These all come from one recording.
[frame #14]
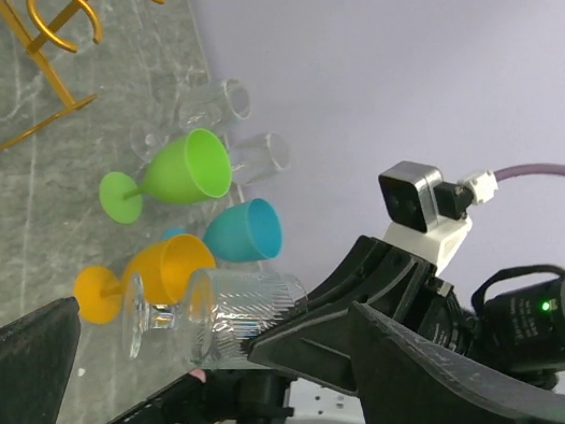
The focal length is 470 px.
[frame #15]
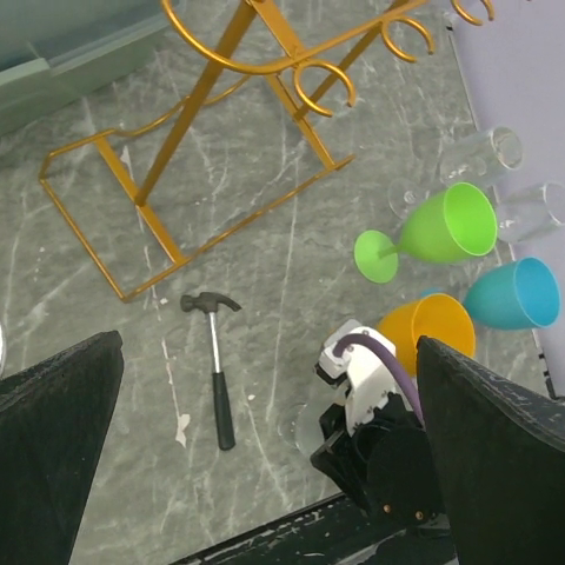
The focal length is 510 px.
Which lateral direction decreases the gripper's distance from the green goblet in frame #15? Right
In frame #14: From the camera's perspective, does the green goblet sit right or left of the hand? Left
